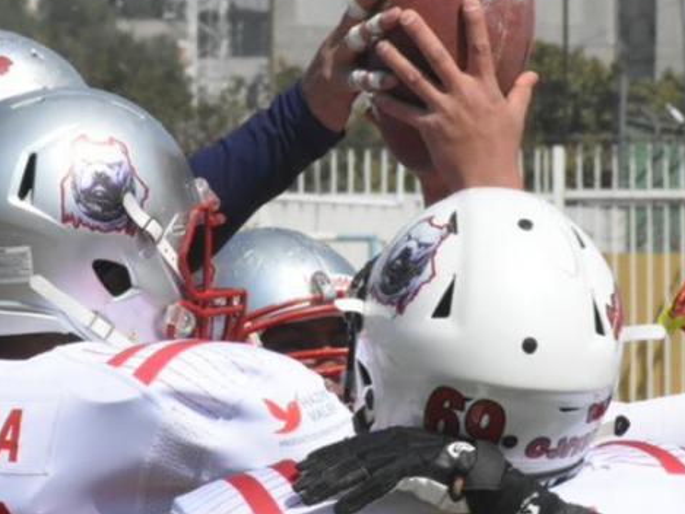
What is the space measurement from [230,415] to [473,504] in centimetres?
84

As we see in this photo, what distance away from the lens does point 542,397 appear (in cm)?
586

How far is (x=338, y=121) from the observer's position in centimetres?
892

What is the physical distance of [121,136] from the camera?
24.3 feet

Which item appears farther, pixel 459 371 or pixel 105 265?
pixel 105 265

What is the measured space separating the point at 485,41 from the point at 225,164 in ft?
4.03

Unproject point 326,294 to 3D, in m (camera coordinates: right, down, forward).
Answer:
(-0.04, 0.09, 10.48)

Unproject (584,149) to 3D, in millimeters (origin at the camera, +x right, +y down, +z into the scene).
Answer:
(2195, -972, 41133)

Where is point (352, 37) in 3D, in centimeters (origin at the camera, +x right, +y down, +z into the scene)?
(2, -40, 829)

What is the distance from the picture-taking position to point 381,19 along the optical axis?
797 centimetres

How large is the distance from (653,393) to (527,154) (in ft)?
39.7

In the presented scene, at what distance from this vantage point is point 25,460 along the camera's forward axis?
655cm

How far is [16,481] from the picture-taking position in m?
6.54

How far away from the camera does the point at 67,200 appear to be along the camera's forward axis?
7156 millimetres

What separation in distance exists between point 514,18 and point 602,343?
7.56 feet

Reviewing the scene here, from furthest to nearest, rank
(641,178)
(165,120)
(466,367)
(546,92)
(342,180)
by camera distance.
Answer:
(546,92)
(165,120)
(342,180)
(641,178)
(466,367)

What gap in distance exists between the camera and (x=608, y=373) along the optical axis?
601 cm

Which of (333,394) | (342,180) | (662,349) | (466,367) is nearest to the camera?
(466,367)

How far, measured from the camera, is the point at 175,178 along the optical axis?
7.53 metres

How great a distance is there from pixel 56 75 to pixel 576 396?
4.38 metres

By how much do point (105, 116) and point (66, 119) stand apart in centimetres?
10

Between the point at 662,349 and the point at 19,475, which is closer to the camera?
the point at 19,475

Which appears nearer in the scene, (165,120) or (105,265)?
(105,265)
